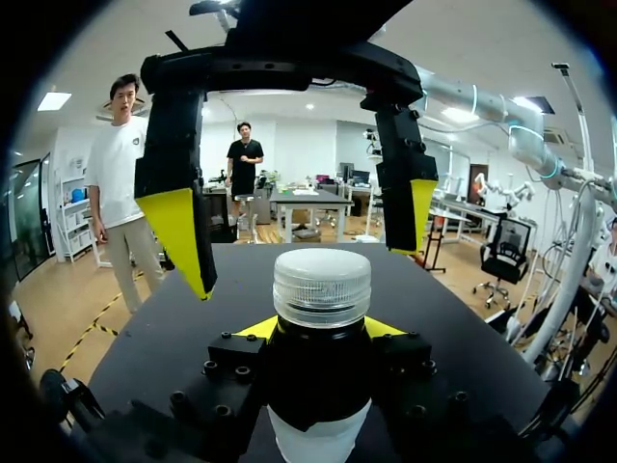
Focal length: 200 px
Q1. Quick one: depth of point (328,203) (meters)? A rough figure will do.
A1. 1.6

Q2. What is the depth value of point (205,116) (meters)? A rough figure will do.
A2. 3.4

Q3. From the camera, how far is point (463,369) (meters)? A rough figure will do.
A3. 0.2

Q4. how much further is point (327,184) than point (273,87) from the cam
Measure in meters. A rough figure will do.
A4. 4.0

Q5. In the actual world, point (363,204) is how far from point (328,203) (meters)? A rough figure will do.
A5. 2.8

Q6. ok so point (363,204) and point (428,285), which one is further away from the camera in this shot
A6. point (363,204)

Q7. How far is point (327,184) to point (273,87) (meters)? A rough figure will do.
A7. 4.1

